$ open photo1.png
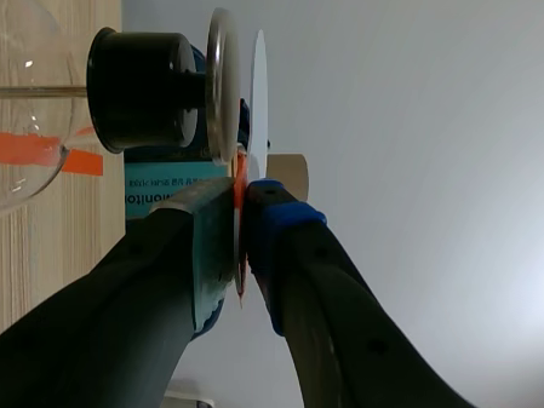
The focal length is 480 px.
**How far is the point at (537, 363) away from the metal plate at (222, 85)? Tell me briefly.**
Estimated: 2.182m.

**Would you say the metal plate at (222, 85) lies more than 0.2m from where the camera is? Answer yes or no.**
No

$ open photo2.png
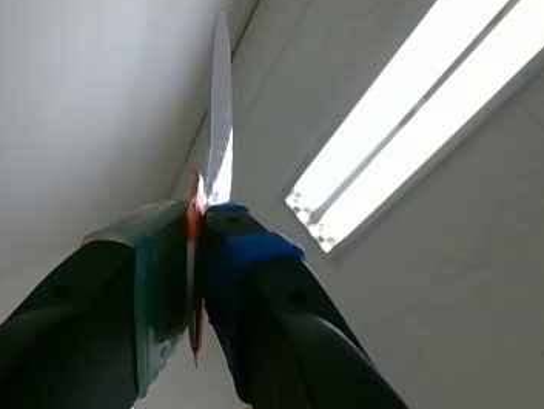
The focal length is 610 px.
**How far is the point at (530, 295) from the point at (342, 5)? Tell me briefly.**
They're about 0.912m apart.

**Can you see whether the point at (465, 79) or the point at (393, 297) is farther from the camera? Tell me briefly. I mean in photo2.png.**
The point at (393, 297), I'd say.

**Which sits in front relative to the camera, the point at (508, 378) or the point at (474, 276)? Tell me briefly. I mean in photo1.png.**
The point at (474, 276), by the look of it.

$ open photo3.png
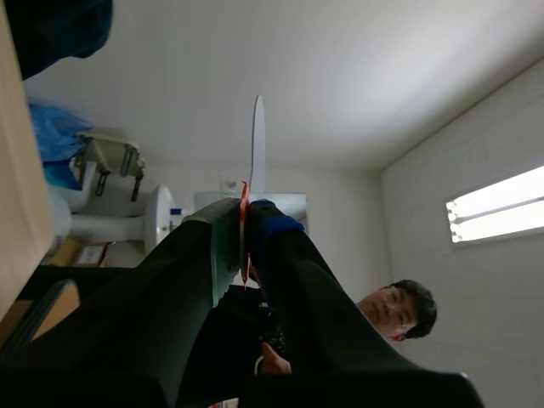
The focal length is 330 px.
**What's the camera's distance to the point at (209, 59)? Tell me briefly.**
That's 1.408m.

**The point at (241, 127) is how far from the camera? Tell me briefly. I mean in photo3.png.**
Approximately 1.966m.

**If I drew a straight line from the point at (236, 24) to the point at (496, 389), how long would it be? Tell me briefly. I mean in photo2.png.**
Roughly 1.353m in a straight line.

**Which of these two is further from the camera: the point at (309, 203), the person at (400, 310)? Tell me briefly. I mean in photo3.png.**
I'd go with the point at (309, 203).

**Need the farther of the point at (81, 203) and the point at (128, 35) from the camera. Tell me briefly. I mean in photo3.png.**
The point at (81, 203).

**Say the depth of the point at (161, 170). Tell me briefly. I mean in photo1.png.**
Roughly 0.587m.

